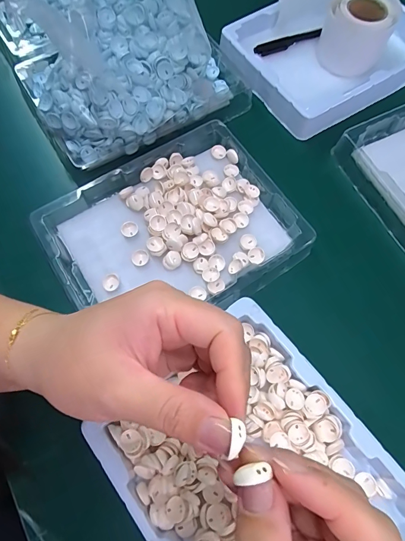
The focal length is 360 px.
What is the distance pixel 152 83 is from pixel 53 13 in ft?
0.831

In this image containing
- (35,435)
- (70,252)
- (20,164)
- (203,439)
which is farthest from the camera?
(20,164)

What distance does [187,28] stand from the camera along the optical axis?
347 millimetres

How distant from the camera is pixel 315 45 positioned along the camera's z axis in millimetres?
445

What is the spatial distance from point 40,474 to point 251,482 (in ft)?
0.737

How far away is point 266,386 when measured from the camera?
29.0cm

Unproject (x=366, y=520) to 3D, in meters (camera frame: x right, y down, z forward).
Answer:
(0.056, 0.086, 0.123)

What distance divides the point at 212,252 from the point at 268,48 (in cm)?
28.4

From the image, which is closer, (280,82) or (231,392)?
(231,392)

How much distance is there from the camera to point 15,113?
421 mm

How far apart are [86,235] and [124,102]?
0.423 feet

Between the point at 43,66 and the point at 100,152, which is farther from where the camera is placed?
the point at 43,66

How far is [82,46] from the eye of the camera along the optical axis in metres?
0.315

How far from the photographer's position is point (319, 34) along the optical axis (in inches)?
17.17

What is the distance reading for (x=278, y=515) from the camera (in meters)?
0.133

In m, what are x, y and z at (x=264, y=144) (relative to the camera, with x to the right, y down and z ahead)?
(0.075, -0.153, 0.436)

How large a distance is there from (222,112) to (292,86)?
8.5 cm

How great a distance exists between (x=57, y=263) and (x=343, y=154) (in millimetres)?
314

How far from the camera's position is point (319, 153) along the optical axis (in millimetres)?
434

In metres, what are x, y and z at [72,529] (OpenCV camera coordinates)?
(-0.098, 0.196, 0.271)

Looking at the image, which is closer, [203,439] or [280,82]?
[203,439]

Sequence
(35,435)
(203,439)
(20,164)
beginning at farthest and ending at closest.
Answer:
1. (20,164)
2. (35,435)
3. (203,439)

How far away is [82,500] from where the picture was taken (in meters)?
0.281
